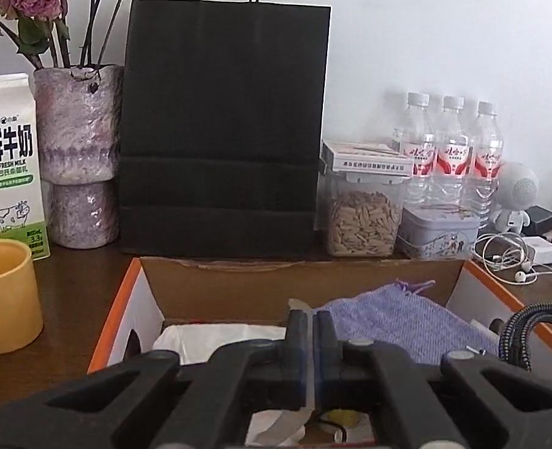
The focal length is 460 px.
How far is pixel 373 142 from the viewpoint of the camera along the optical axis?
0.686 m

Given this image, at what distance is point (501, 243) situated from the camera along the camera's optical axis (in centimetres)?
64.5

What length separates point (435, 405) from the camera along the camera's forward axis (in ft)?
0.234

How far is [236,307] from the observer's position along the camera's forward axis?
1.393 feet

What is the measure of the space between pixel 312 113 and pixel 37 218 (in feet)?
1.213

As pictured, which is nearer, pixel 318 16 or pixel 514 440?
pixel 514 440

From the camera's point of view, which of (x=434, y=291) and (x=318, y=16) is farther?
(x=318, y=16)

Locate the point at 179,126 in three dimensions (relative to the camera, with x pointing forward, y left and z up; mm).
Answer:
(545, 119, 119)

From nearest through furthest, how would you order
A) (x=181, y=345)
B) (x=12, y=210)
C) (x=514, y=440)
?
1. (x=514, y=440)
2. (x=181, y=345)
3. (x=12, y=210)

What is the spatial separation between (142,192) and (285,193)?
0.598 ft

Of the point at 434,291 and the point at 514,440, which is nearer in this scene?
the point at 514,440

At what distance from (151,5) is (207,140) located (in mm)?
184

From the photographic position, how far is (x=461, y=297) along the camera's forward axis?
432mm

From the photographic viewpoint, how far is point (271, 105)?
0.543 m

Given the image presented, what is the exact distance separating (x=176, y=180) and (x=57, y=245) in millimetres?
199

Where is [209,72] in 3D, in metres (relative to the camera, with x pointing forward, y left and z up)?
(0.530, 0.083, 0.182)

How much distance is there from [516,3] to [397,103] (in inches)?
11.30

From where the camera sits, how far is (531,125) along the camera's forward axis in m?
0.702

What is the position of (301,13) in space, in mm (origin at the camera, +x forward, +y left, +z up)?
(508, -28, 253)

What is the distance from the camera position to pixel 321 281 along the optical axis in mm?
424

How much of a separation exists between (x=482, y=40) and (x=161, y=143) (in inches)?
20.64

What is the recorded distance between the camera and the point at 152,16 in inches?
19.85

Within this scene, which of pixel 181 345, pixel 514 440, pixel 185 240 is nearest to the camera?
pixel 514 440
